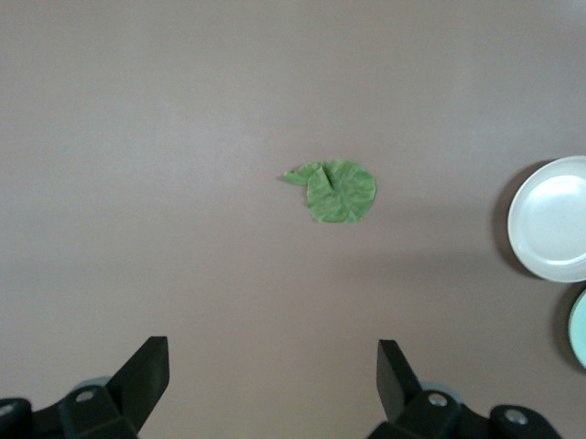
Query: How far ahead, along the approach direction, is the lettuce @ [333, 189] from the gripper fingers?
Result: 417 mm
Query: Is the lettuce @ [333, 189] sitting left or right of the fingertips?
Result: right
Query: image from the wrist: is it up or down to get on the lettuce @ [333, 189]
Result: up
